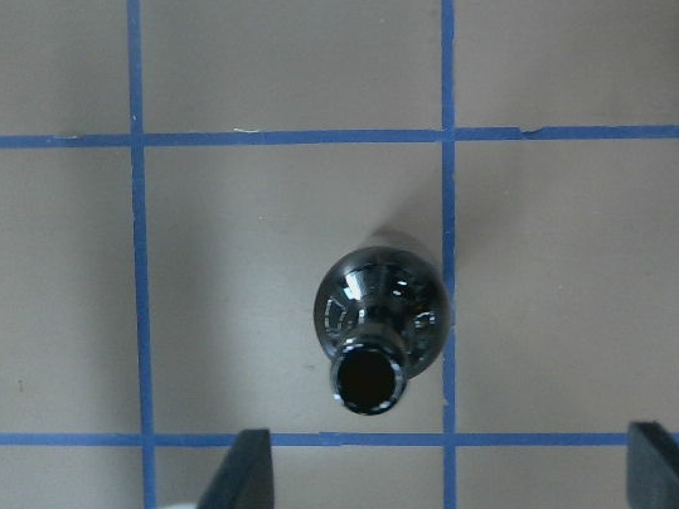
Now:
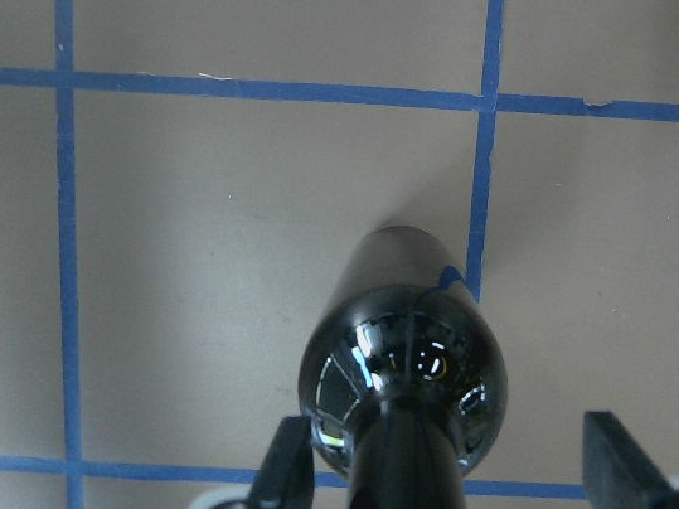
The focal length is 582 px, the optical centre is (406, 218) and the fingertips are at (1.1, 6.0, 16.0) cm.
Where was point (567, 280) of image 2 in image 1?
[522, 265]
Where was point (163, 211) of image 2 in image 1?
[210, 232]
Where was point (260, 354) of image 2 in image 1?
[288, 339]
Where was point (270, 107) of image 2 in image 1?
[287, 150]
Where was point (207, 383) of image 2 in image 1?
[249, 364]
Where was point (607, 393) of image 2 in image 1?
[564, 356]
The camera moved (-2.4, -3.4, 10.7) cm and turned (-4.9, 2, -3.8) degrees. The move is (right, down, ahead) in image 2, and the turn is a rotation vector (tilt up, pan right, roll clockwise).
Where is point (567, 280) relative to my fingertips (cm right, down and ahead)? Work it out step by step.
In image 1: (522, 265)
Lens distortion: small
With the camera's turn undone = (522, 265) rotated by (4.9, -2, 3.8) degrees = (499, 222)
Disparity in x = 499 - 567 = -68 px
Pixels from centre = 499 - 406 = 93 px
Depth = (focal length * move right - pixels from centre * move ahead) / disparity = (582 * (-2.4) - 93 * 10.7) / (-68) = (-1396.8 - 995.1) / (-68) = -2391.9 / (-68) = 35.2 cm
Right of the camera = (x - centre x) * depth / focal length = (567 - 406) * 35.2 / 582 = 9.7 cm
Down from the camera = (y - centre y) * depth / focal length = (280 - 218) * 35.2 / 582 = 3.7 cm
From the fingertips = (right, down, depth) - fingertips = (9.7, 3.7, 35.2) - (1.1, 6.0, 16.0) = (8.6, -2.3, 19.2) cm
Between the fingers? no
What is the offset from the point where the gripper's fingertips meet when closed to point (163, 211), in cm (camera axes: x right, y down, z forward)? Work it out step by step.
In image 1: (210, 232)
Lens distortion: small
With the camera's turn undone = (210, 232) rotated by (4.9, -2, 3.8) degrees = (188, 168)
Disparity in y = 168 - 211 = -43 px
Pixels from centre = 168 - 218 = -50 px
Depth = (focal length * move down - pixels from centre * move ahead) / disparity = (582 * (-3.4) - (-50) * 10.7) / (-43) = (-1978.8 - (-535)) / (-43) = -1443.8 / (-43) = 33.6 cm
Right of the camera = (x - centre x) * depth / focal length = (163 - 406) * 33.6 / 582 = -14.0 cm
Down from the camera = (y - centre y) * depth / focal length = (211 - 218) * 33.6 / 582 = -0.4 cm
From the fingertips = (right, down, depth) - fingertips = (-14.0, -0.4, 33.6) - (1.1, 6.0, 16.0) = (-15.1, -6.4, 17.6) cm
Between the fingers? no
